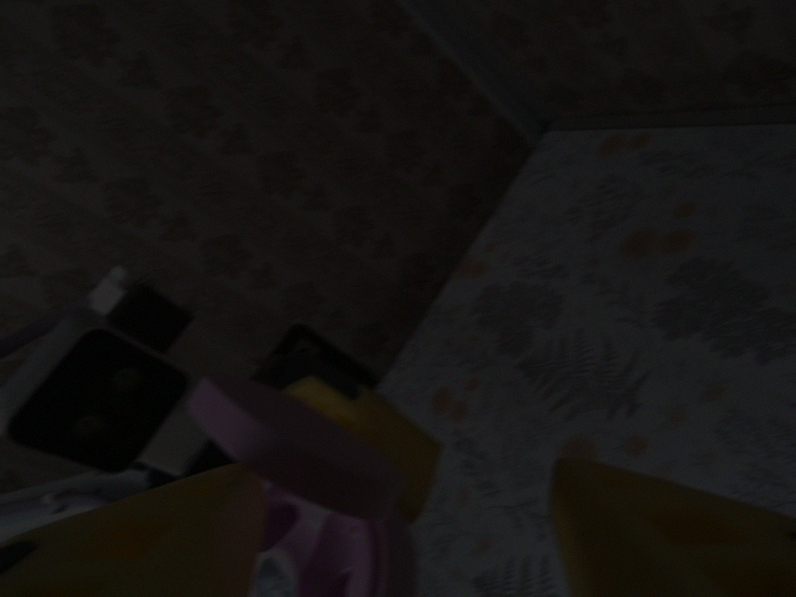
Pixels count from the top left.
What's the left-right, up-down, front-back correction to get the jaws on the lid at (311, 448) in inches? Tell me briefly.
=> 0.7 inches to the left, 0.3 inches up and 0.1 inches forward in the gripper frame.
